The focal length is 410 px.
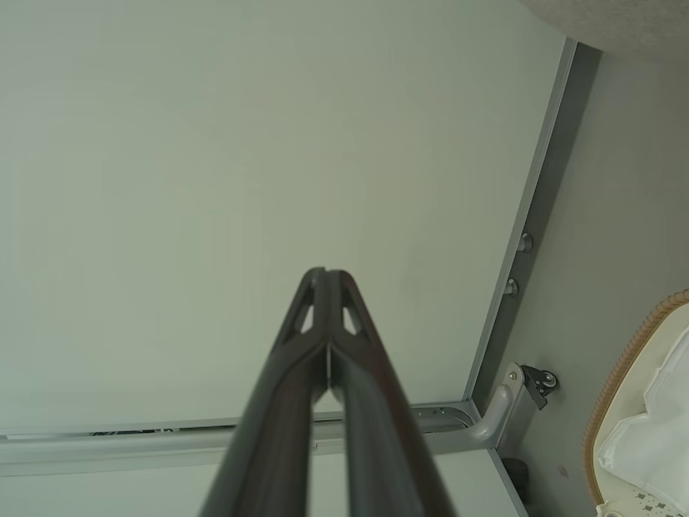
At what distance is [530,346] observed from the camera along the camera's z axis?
2.698 ft

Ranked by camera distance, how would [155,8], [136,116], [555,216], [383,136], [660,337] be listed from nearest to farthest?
[660,337]
[155,8]
[136,116]
[383,136]
[555,216]

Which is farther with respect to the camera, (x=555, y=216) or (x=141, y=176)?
(x=555, y=216)

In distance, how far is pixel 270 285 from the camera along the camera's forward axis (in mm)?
717

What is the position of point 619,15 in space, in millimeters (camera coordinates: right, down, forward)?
(150, -132, 222)

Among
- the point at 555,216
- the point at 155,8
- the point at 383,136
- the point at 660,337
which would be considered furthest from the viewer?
the point at 555,216

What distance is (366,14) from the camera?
525 millimetres

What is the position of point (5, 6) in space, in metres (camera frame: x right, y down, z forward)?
(-0.403, -0.301, 0.431)

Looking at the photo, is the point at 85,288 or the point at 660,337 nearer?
the point at 660,337

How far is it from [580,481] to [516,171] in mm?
522

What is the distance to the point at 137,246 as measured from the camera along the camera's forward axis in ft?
2.04

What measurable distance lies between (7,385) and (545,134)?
3.416 ft

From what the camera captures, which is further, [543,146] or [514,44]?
[543,146]

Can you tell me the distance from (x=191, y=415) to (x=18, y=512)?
0.32m

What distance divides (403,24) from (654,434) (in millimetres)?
563

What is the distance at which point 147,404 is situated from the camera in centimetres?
79.3

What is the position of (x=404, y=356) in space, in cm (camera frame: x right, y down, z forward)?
(12.4, 20.3, 85.6)

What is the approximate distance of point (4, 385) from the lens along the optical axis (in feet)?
2.32

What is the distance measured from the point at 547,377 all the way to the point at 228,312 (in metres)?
0.57

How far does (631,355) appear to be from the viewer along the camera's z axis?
41.8cm

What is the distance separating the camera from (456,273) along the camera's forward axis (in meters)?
0.76

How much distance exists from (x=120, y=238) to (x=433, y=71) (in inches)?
21.00

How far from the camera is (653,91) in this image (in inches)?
21.05
